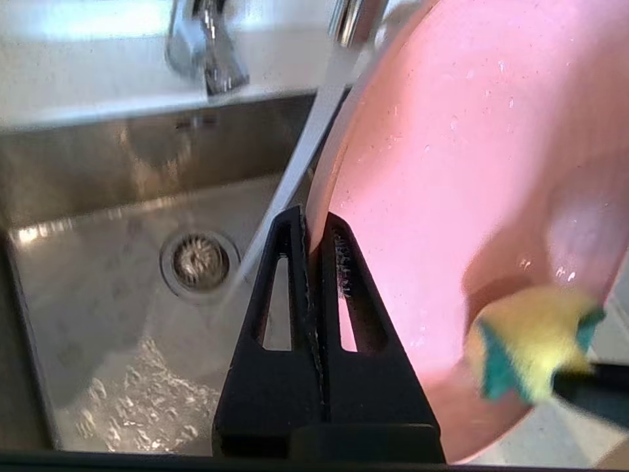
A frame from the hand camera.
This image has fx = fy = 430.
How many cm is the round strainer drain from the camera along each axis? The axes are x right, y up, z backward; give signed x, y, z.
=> (-9.5, -1.9, -63.6)
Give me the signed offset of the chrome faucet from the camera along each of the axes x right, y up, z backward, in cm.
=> (-6.1, 18.8, -40.6)
